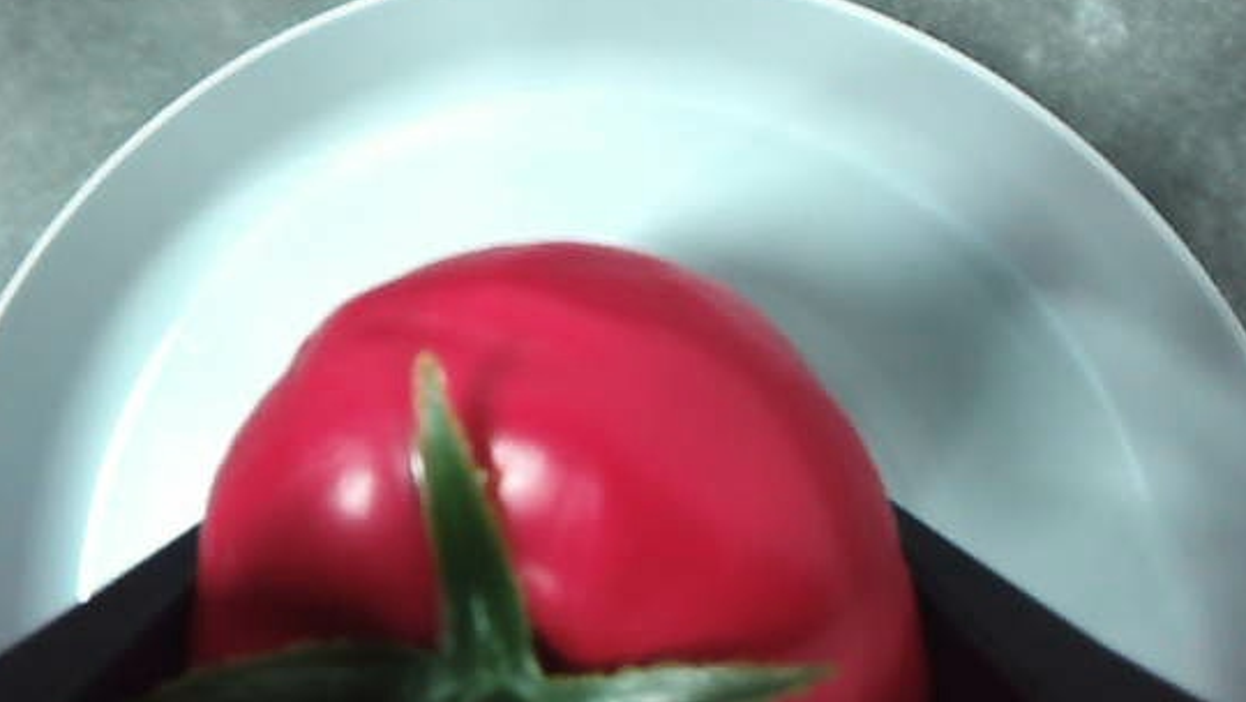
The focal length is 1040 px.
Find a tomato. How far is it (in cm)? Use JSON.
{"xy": [693, 511], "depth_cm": 7.8}
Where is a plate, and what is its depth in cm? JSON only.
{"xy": [1051, 384], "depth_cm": 13.9}
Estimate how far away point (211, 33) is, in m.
0.175
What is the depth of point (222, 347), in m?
0.161
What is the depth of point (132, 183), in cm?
15.4
